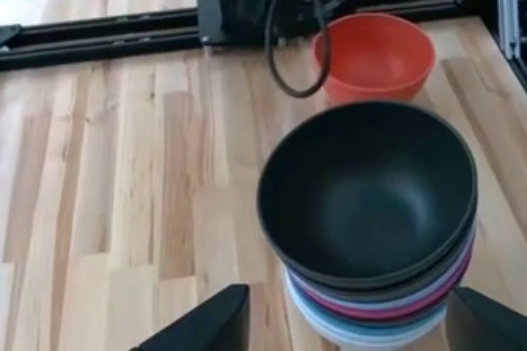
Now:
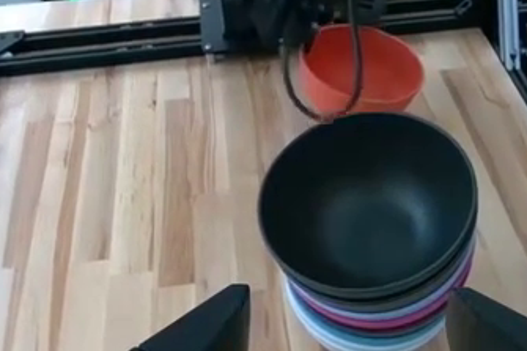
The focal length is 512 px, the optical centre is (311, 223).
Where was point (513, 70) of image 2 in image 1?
[513, 58]
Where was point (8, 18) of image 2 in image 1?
[4, 12]
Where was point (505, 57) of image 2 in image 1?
[505, 46]
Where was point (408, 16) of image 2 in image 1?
[406, 5]
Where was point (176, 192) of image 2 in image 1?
[176, 185]
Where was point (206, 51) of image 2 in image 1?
[204, 43]
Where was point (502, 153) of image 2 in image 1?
[502, 142]
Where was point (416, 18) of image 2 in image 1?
[414, 7]
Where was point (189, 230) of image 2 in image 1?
[189, 223]
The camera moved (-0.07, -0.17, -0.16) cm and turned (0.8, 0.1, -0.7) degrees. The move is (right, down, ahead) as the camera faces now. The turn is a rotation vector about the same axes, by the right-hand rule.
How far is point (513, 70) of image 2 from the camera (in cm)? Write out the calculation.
Match in image 1: (513, 58)
Lens distortion: small
Without the rotation = (513, 58) rotated by (-0.8, -0.1, 0.7) degrees = (513, 68)
Parallax in y = 68 - 70 = -2 px, too small to triangulate
Depth by eye ≈ 73.2 cm
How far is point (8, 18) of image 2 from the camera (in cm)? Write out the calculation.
Match in image 1: (4, 12)
Lens distortion: small
Without the rotation = (4, 12) rotated by (-0.8, -0.1, 0.7) degrees = (7, 16)
Parallax in y = 16 - 18 = -2 px, too small to triangulate
Depth by eye ≈ 78.8 cm
